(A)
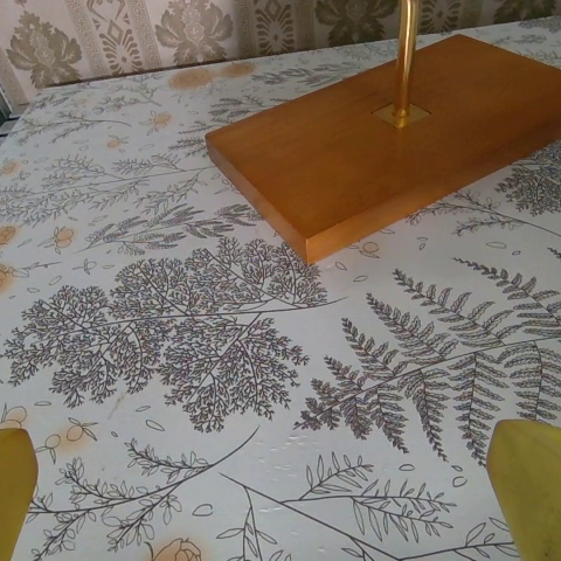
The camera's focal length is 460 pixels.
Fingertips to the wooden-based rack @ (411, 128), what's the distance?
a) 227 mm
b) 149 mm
a) 227 mm

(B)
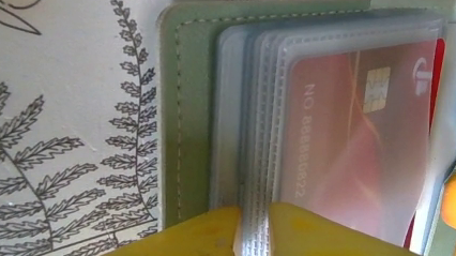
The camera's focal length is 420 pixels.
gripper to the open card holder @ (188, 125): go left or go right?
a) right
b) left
b) left

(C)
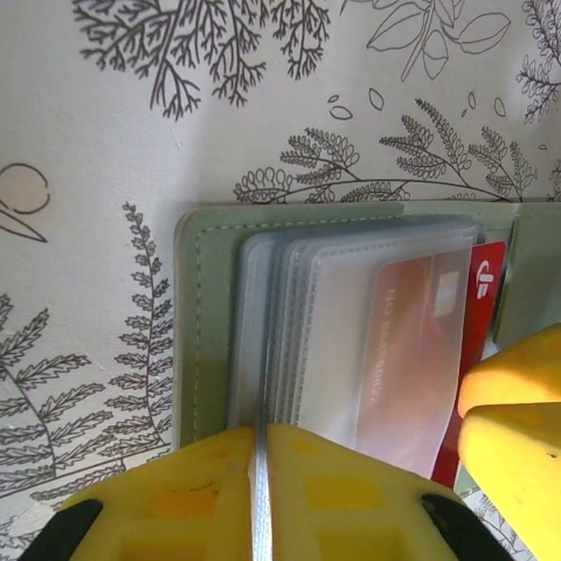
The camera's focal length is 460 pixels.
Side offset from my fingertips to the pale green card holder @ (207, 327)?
10 mm left.

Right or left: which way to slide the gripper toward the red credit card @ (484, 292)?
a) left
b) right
b) right

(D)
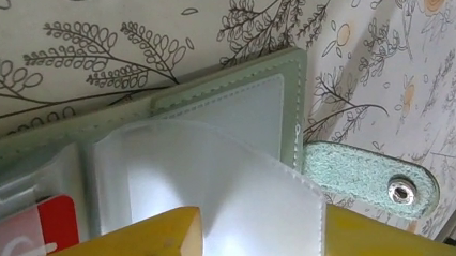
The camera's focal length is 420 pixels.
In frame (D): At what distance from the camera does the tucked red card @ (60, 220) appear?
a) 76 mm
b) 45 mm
a) 76 mm

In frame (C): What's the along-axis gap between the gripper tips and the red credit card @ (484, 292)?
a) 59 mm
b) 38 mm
b) 38 mm

